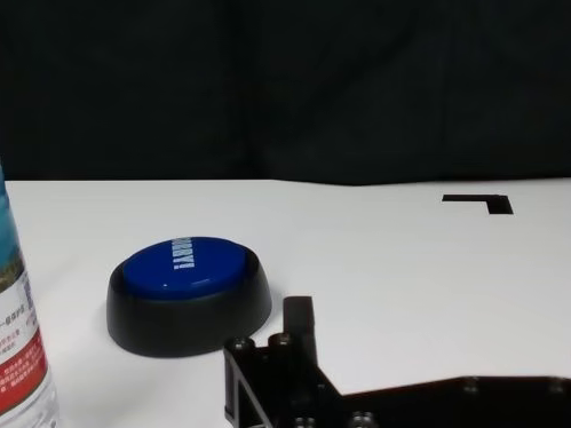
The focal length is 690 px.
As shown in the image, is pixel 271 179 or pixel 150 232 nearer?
pixel 150 232

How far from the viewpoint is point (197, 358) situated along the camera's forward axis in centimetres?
33.8

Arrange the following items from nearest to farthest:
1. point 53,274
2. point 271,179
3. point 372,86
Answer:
point 53,274 < point 372,86 < point 271,179

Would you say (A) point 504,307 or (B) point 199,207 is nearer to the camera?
(A) point 504,307

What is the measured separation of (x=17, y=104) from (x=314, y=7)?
27.7cm

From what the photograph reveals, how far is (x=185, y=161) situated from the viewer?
0.624m

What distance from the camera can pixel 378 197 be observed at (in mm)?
544

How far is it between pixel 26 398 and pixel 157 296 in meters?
0.094

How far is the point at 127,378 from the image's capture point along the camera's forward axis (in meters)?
0.328

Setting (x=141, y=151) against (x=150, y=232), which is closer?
(x=150, y=232)

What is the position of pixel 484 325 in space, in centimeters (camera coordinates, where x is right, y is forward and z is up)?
(10.0, 35.0, -5.6)

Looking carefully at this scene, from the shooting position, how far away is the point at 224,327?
0.341m

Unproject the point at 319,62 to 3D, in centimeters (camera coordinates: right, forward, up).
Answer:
(2.7, 54.8, 12.0)

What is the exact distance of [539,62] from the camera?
512mm

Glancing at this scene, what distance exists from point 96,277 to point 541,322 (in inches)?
10.36

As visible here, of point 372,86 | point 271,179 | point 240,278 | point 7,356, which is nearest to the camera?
point 7,356

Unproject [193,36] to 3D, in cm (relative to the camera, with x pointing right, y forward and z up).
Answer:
(-7.6, 57.2, 14.7)

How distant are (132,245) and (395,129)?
22.4 centimetres

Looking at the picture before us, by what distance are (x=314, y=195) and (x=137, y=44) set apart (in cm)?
19.3

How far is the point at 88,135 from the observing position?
2.031ft

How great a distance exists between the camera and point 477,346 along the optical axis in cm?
33.3

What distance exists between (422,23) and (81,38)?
0.277 metres

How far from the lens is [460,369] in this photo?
315mm
